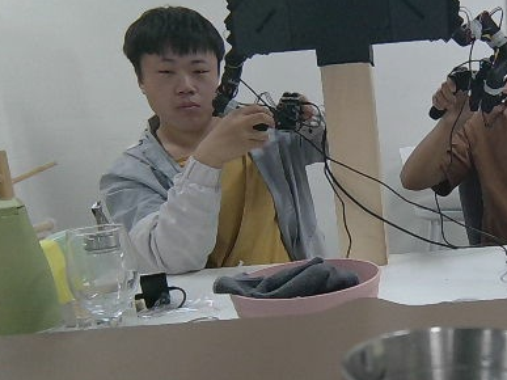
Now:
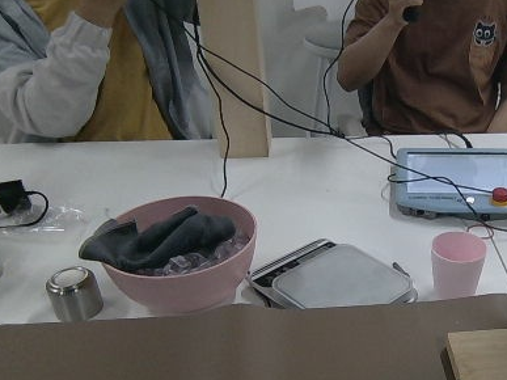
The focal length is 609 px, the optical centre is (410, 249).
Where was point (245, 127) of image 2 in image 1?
[366, 234]
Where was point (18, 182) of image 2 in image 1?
[163, 275]
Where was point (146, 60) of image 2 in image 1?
[275, 206]
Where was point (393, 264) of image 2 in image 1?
out of view
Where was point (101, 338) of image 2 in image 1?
[230, 328]
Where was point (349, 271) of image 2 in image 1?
hidden
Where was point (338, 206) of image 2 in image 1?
[458, 287]
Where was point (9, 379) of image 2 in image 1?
[140, 354]
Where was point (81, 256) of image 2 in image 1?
[216, 288]
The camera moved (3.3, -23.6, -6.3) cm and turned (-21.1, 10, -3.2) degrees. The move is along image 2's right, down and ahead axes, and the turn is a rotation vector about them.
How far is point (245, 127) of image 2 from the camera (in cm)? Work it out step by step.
Match in image 1: (366, 234)
Lens distortion: small
Without the rotation = (366, 234) rotated by (21.1, -10, 3.2) degrees = (255, -14)
Disparity in y = -14 - 127 = -141 px
Pixels from centre = -14 - 249 = -263 px
Depth = (focal length × move down - pixels from centre × move ahead) / disparity = (609 × (-23.6) - (-263) × (-6.3)) / (-141) = (-14372.4 - 1656.9) / (-141) = -16029.3 / (-141) = 113.7 cm
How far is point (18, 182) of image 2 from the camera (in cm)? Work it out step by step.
Match in image 1: (163, 275)
Lens distortion: small
Without the rotation = (163, 275) rotated by (21.1, -10, 3.2) degrees = (12, 14)
Disparity in y = 14 - 182 = -168 px
Pixels from centre = 14 - 249 = -235 px
Depth = (focal length × move down - pixels from centre × move ahead) / disparity = (609 × (-23.6) - (-235) × (-6.3)) / (-168) = (-14372.4 - 1480.5) / (-168) = -15852.9 / (-168) = 94.4 cm
